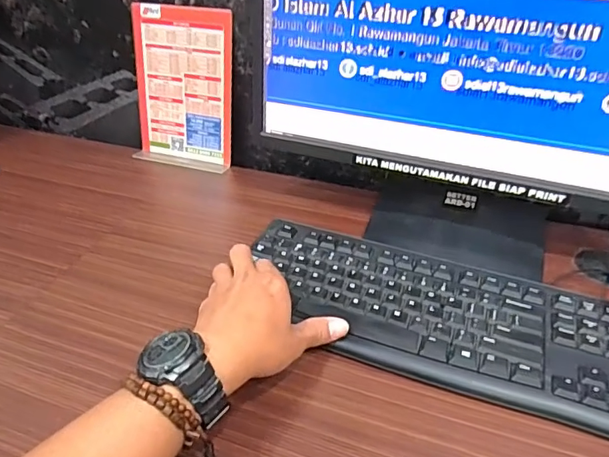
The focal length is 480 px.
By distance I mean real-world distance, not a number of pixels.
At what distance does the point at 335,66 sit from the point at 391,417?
0.35 m

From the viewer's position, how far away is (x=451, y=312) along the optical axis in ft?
1.47

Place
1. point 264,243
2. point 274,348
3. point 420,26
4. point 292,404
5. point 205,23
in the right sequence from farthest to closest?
point 205,23, point 264,243, point 420,26, point 292,404, point 274,348

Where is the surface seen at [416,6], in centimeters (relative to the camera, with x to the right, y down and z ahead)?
(10.5, -20.7, 46.6)

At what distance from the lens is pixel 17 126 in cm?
84.1

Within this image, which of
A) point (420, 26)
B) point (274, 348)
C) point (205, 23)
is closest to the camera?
point (274, 348)

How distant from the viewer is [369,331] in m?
0.43

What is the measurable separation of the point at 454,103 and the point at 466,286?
18.3 cm

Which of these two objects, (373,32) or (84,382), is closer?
(84,382)

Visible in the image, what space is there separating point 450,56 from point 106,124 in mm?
598

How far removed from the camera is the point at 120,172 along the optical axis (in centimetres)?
68.0

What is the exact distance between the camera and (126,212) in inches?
23.56

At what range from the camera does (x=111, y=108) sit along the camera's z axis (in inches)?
29.93

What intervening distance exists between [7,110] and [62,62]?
0.18 meters

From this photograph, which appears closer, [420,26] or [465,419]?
[465,419]

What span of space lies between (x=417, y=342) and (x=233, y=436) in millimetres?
171

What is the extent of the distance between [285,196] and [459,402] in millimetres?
365

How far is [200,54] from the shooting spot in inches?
25.86

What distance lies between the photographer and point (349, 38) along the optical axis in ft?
1.65

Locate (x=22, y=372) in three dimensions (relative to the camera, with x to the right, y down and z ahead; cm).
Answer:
(-23.3, 11.9, 38.1)

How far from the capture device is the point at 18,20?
735 mm

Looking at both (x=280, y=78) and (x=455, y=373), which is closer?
(x=455, y=373)

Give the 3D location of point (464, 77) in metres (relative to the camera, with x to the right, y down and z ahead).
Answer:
(0.154, -0.146, 0.482)
